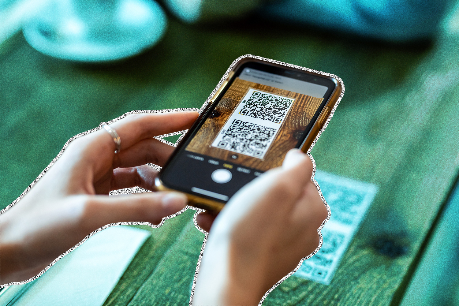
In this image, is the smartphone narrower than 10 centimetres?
Yes.
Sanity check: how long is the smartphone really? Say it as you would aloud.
Fourteen centimetres.
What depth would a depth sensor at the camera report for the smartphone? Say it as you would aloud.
Forty-nine centimetres.
